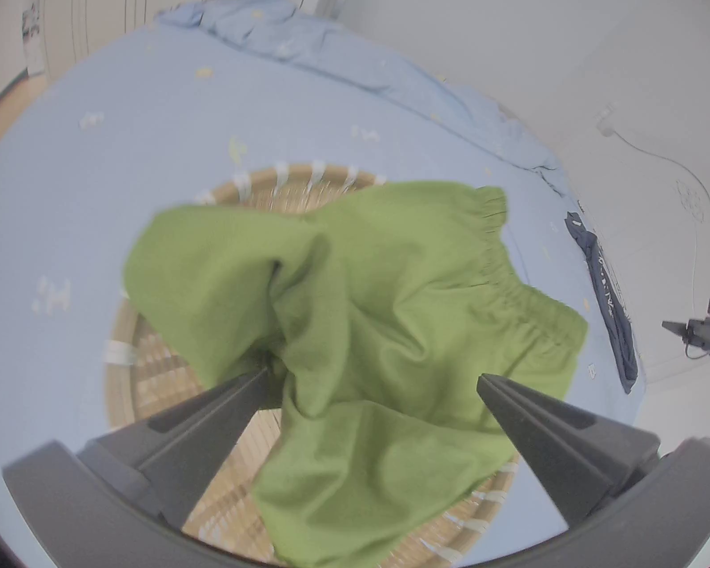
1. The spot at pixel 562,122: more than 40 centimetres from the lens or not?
Yep.
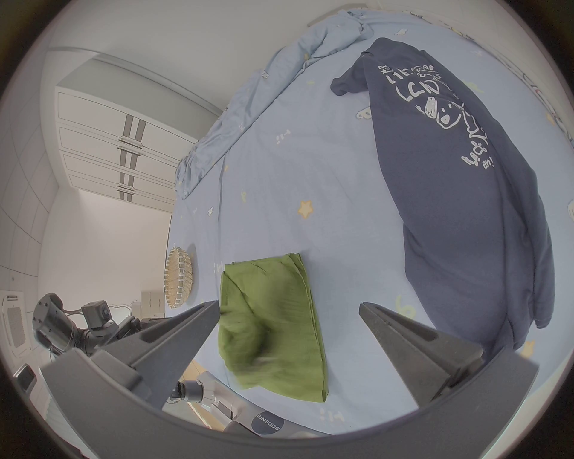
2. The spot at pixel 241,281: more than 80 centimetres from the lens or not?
Nope.
